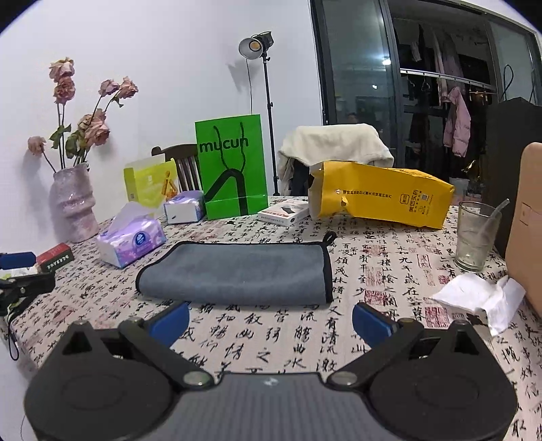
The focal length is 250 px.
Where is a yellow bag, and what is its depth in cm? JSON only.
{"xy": [415, 198], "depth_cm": 46.5}
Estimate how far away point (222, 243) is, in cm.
49.6
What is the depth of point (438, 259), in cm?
38.1
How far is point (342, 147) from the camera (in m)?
1.330
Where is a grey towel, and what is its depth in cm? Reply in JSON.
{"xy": [288, 274], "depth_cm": 34.0}
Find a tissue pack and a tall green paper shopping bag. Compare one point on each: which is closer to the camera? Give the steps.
Tissue pack: pixel (134, 236), depth ~ 46.5 cm
Tall green paper shopping bag: pixel (230, 144), depth ~ 59.8 cm
Depths: 46.5 < 59.8
Closer: tissue pack
